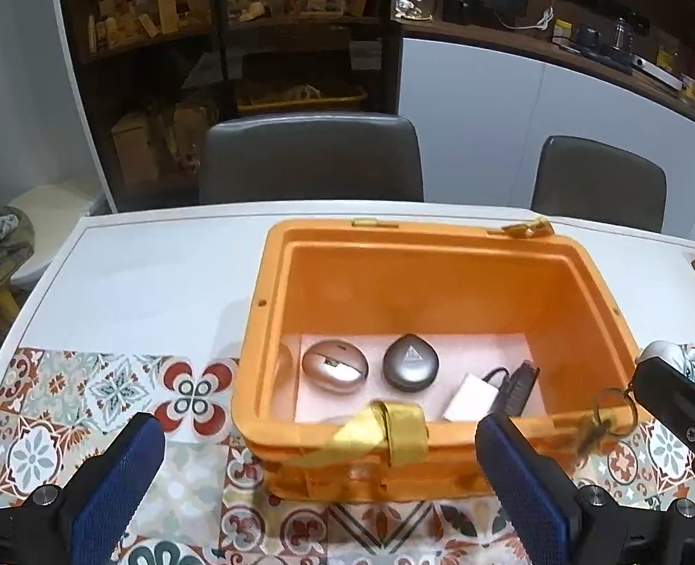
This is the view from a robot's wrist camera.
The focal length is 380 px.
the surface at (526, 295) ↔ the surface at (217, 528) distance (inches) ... 14.4
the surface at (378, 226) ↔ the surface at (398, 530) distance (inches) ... 10.2
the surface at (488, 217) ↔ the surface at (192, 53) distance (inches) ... 57.9
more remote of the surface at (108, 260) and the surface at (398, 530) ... surface at (108, 260)
